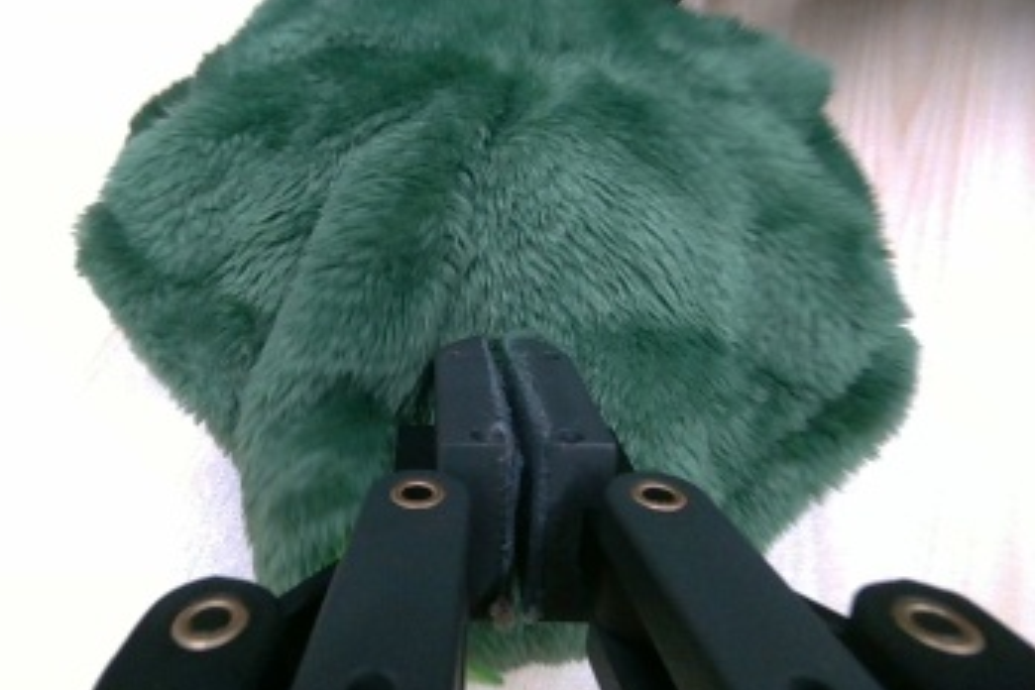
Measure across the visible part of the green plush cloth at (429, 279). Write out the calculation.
Real size ~ 14.5 cm
Edge pixels: (108, 307), (882, 240)
Apparent size = sqrt((882 - 108)**2 + (307 - 240)**2) = 777 px
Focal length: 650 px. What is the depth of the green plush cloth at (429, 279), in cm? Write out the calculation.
Distance = focal length * real size / apparent size = 650 * 14.5 / 777 = 12.1 cm
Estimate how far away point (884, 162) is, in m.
0.195
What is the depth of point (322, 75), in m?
0.131
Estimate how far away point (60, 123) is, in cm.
19.7
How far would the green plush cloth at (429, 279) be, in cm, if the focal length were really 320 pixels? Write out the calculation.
Distance = focal length * real size / apparent size = 320 * 14.5 / 777 = 6.0 cm
